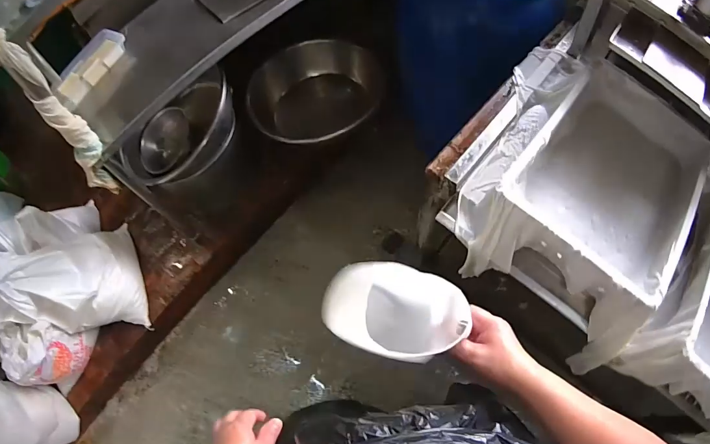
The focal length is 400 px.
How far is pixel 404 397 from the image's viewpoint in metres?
1.324

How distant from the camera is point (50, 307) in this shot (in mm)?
1141

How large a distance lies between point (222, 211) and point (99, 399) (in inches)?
41.85

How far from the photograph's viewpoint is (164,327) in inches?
60.93

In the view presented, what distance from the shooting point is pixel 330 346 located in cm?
147.6

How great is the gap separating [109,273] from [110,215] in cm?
45.8

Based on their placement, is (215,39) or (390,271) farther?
(215,39)

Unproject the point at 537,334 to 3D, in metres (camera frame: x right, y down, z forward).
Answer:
(0.747, 0.465, 1.486)

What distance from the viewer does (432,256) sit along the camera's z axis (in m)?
1.295

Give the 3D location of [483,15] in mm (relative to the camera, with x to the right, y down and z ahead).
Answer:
(363, -605, 1011)

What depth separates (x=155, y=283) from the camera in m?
1.527

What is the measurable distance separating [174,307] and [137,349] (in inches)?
10.94

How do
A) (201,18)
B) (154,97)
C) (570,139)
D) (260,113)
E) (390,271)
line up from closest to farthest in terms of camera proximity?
(390,271) → (570,139) → (154,97) → (201,18) → (260,113)

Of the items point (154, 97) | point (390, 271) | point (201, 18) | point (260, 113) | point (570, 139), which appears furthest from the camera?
point (260, 113)

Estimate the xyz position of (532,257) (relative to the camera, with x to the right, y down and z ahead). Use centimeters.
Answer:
(33.7, 6.7, 71.0)

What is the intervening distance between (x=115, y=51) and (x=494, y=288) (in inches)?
63.80

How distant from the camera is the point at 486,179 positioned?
0.774 meters

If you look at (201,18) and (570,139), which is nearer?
(570,139)

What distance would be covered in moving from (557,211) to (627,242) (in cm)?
17.9

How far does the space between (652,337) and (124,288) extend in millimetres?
1696

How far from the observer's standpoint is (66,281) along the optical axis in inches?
46.07

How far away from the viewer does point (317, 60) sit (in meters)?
1.655

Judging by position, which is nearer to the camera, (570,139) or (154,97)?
(570,139)
